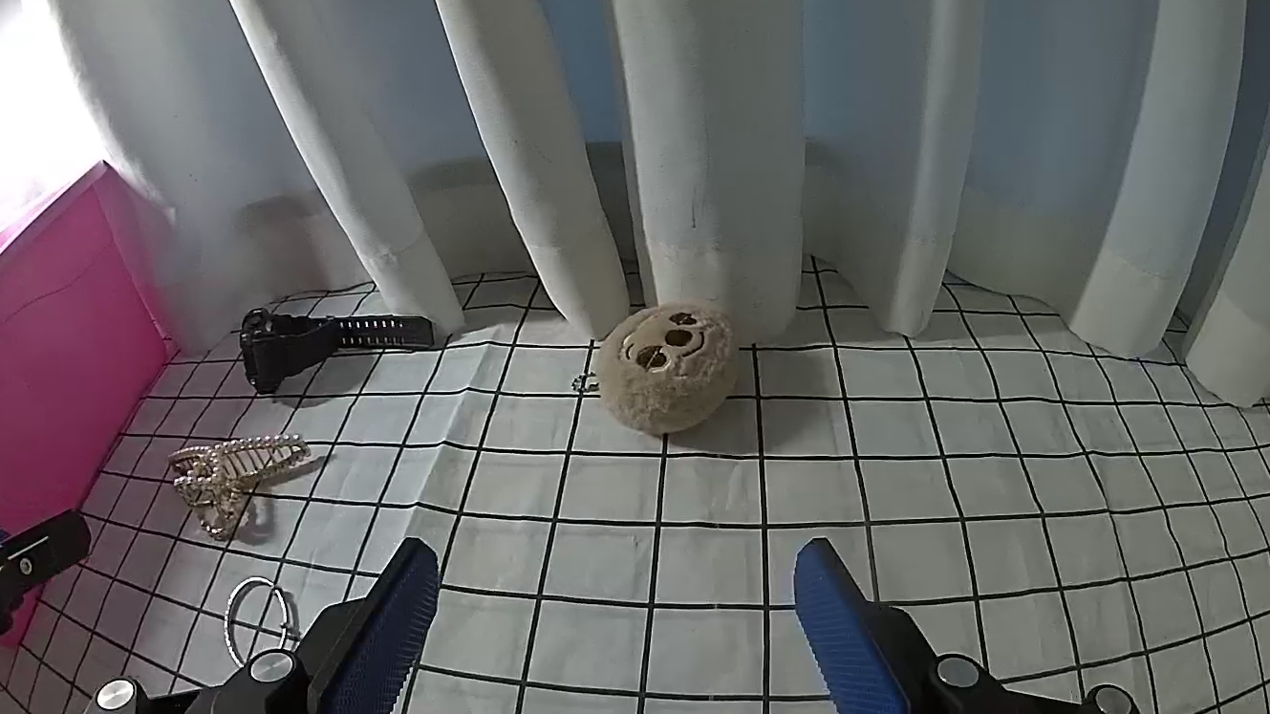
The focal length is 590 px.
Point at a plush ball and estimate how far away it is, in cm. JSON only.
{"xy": [669, 364], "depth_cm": 26.9}
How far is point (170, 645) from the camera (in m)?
0.231
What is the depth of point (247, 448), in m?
0.289
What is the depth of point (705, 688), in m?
0.206
